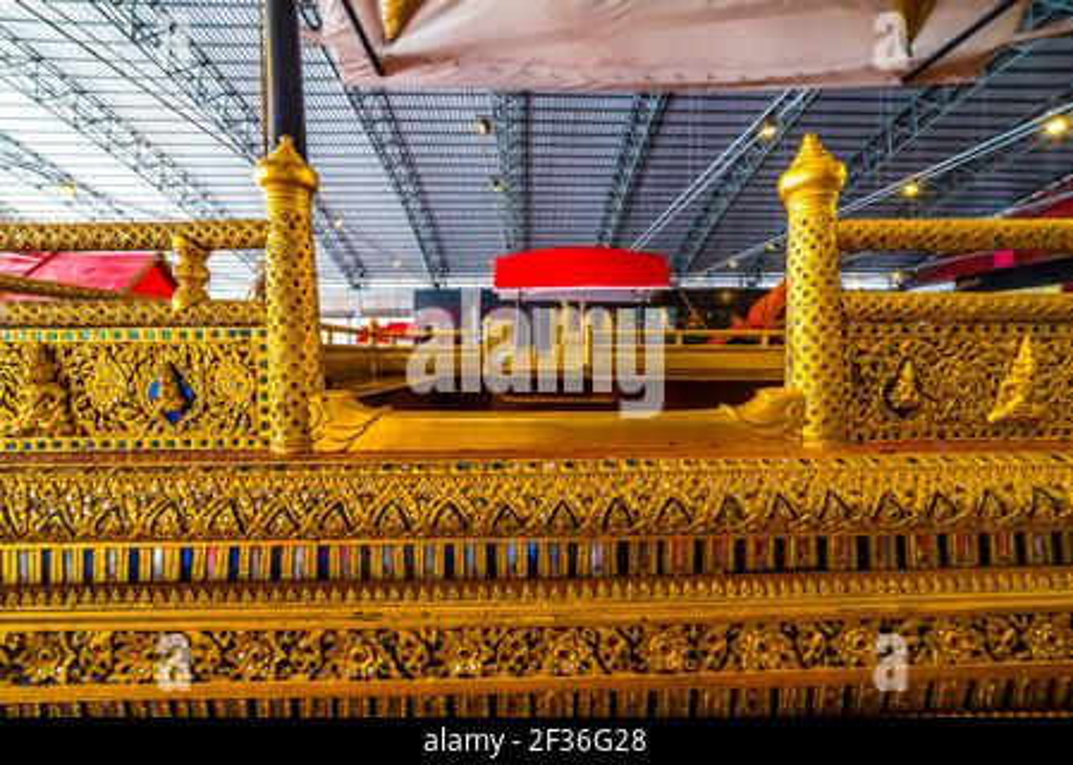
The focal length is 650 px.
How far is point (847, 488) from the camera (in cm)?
149.3
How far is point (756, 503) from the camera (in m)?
1.481
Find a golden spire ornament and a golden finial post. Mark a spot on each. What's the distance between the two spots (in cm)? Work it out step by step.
Golden spire ornament: at (1016, 388), depth ≈ 162.0 cm
Golden finial post: at (290, 297), depth ≈ 158.6 cm
Gap across the image ≈ 179.9 cm
Depth gap = 162.0 - 158.6 = 3.4 cm
Distance = √(gap across the image² + depth gap²) = √(179.9² + 3.4²) = 179.9 cm
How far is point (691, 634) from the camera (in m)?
1.473
